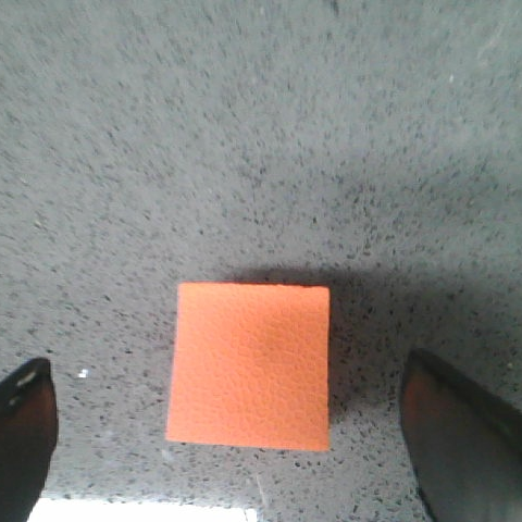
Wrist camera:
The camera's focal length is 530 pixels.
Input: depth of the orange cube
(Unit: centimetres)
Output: 20.3 centimeters
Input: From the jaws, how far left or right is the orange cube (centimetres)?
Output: 0.5 centimeters right
